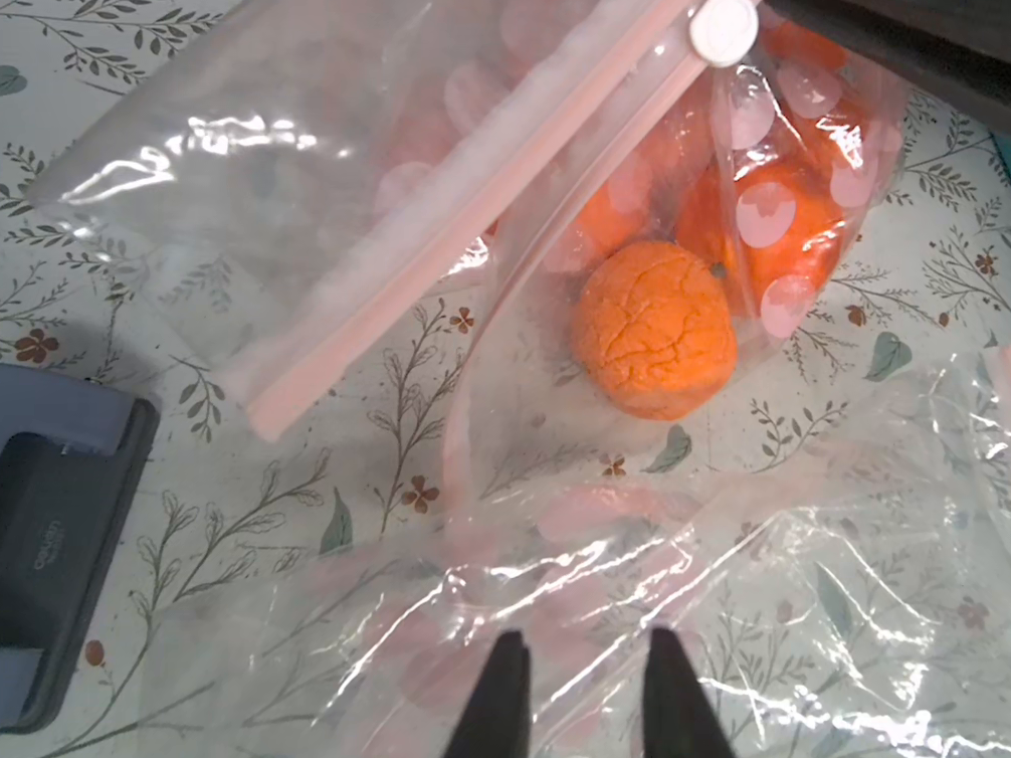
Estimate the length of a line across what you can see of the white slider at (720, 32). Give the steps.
Physical size ~ 1.6 cm
Endpoints: (697, 56), (752, 1)
Size in the image = sqrt((752 - 697)**2 + (56 - 1)**2) = 78 px
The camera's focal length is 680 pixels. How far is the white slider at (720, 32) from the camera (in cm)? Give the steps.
Distance from the camera = focal length * physical size / size in the image = 680 * 1.6 / 78 = 13.9 cm
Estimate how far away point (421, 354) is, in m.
0.305
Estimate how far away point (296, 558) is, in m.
0.261
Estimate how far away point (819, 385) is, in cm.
33.7
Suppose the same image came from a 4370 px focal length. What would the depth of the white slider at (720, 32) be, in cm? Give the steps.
Distance from the camera = focal length * physical size / size in the image = 4370 * 1.6 / 78 = 89.6 cm
